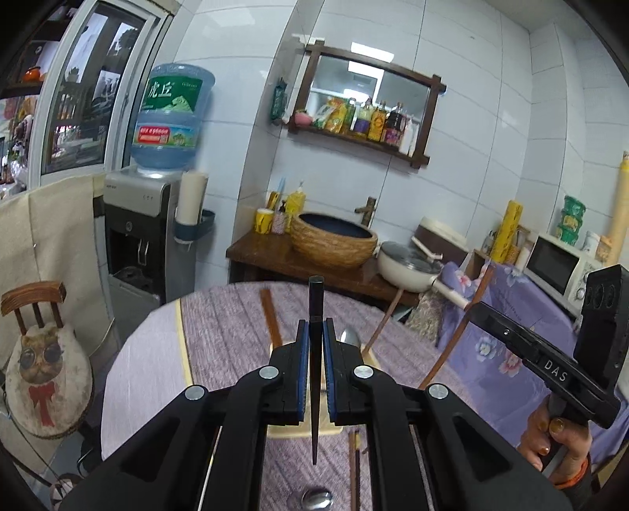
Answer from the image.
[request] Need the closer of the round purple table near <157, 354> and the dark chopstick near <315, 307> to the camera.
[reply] the dark chopstick
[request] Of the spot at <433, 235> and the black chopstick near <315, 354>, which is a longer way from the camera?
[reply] the spot at <433, 235>
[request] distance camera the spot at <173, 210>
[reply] about 68.2 cm
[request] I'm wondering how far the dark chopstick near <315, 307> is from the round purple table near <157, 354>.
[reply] about 41.4 cm
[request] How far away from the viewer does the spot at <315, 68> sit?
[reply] about 94.7 cm
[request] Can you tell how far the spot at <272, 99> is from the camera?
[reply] about 81.3 cm
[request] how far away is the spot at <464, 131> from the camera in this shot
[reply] about 101.6 cm
